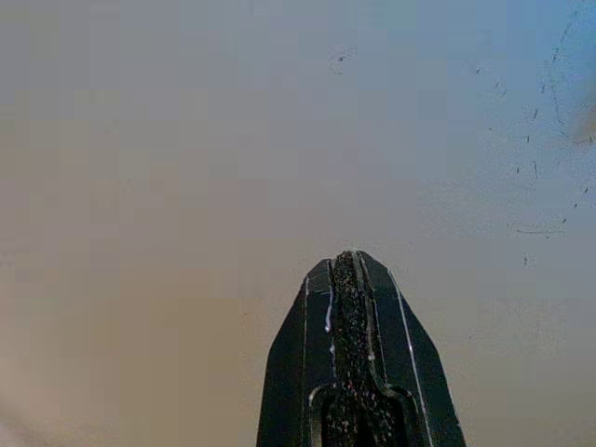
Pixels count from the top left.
[request] I'm trying to tell which is farther from the camera, the surface at 581,250 or the surface at 520,141.
[reply] The surface at 581,250
[request] The surface at 474,308 — depth?
[reply] 24.9 cm
[request] Now find how far the surface at 575,78 is from the surface at 520,141.
[reply] 3.1 cm
[request] how far is it the surface at 268,389 to the surface at 521,120
[reply] 16.6 cm
[request] What's the distance to the surface at 268,389 from the camera position?
[reply] 7.2 cm
[request] Checking: how far is the surface at 575,78 from my camera right now?
[reply] 15.8 cm
